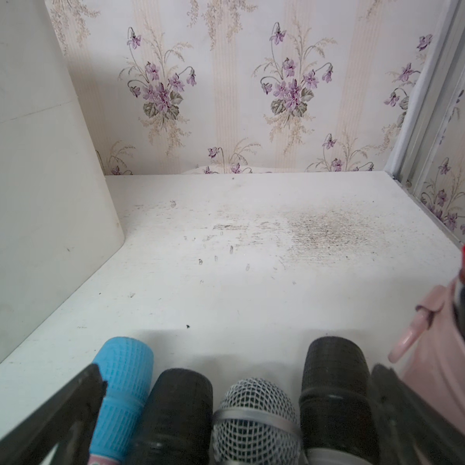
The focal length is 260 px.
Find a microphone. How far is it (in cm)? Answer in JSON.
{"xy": [256, 434], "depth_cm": 13.2}
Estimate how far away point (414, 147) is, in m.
0.467
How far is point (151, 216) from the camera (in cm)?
36.7
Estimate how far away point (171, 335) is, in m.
0.226
